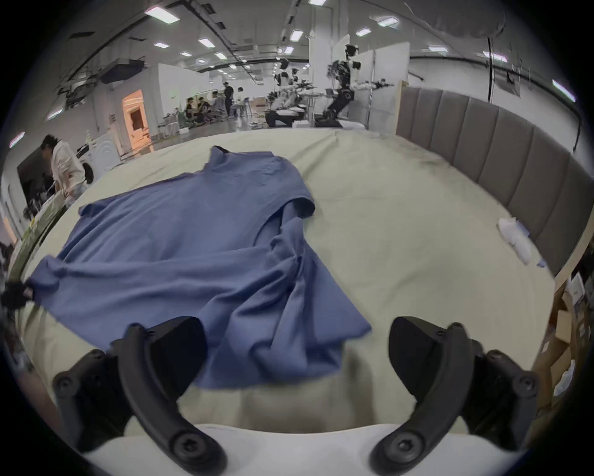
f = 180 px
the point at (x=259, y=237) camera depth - 192 mm.
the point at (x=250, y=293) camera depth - 115 mm.
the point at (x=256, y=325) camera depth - 98 mm.
